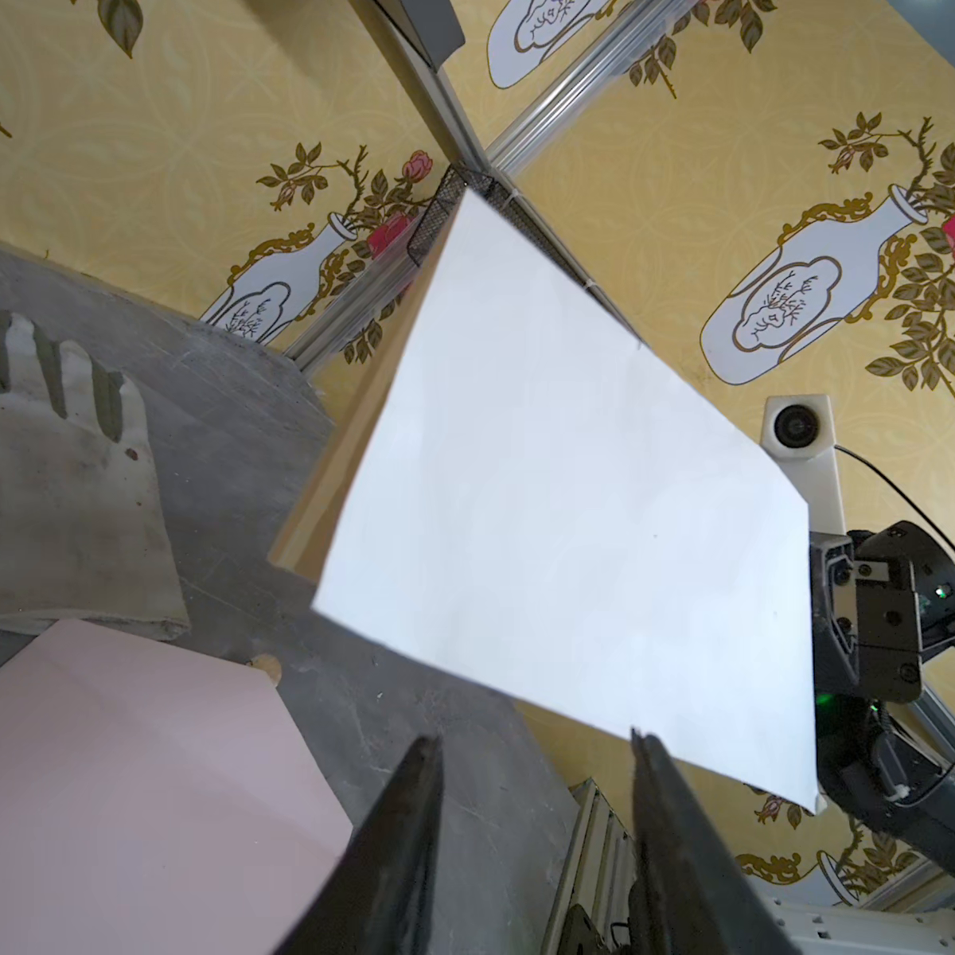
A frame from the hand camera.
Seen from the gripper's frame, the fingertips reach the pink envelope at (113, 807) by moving 21 cm left, 17 cm down and 10 cm forward.
